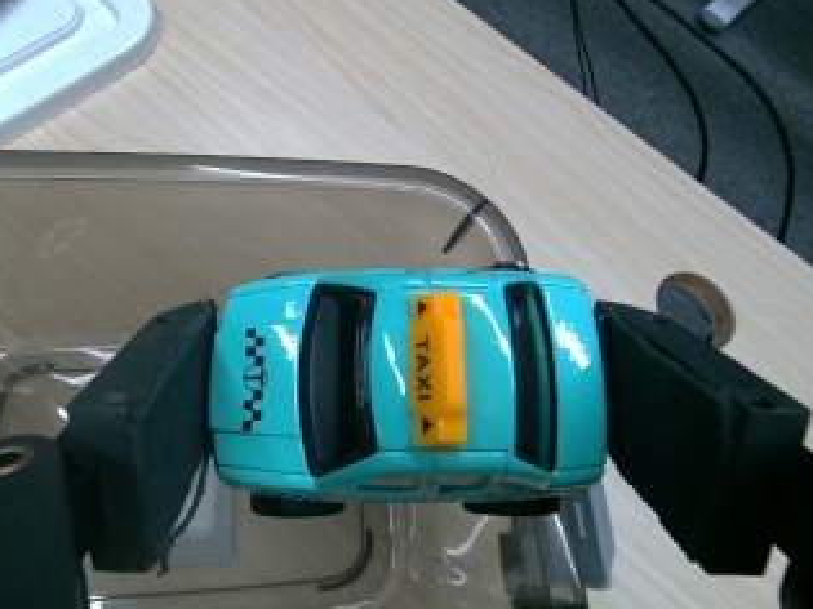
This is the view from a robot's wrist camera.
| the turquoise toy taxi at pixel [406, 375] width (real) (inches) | 1.3 |
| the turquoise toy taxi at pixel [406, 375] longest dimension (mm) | 57 |
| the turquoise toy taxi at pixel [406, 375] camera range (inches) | 3.0 |
